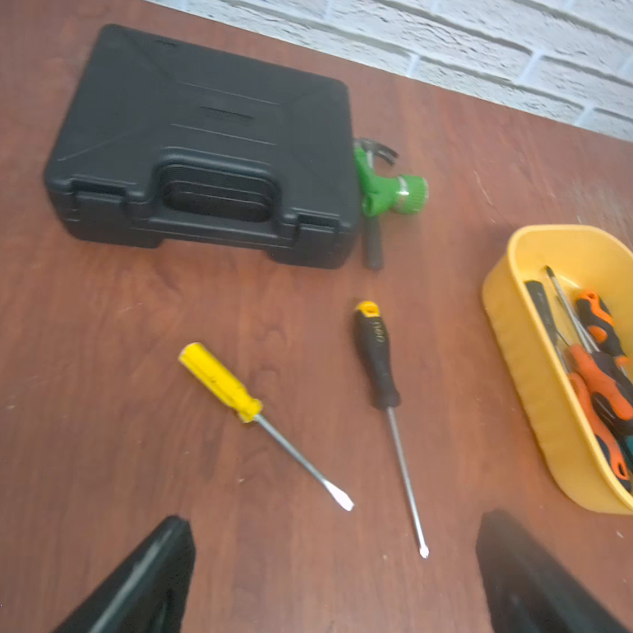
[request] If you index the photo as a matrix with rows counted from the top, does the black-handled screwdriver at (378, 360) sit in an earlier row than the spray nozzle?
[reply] No.
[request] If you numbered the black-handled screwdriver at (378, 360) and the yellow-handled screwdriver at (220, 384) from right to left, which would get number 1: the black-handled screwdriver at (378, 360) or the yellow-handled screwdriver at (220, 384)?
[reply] The black-handled screwdriver.
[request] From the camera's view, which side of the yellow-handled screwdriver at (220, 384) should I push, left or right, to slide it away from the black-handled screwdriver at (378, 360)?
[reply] Right.
